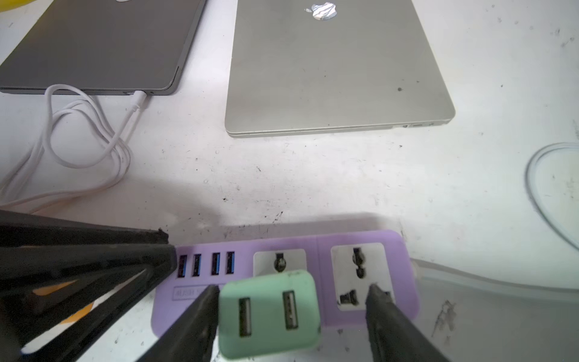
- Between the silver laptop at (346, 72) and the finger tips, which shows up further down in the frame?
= the finger tips
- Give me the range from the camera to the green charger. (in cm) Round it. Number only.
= 8
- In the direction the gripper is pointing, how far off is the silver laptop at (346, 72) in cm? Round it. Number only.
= 17
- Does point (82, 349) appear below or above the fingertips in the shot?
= below
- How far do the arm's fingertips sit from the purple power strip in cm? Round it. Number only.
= 8
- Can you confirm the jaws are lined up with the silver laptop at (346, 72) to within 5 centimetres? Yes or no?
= no
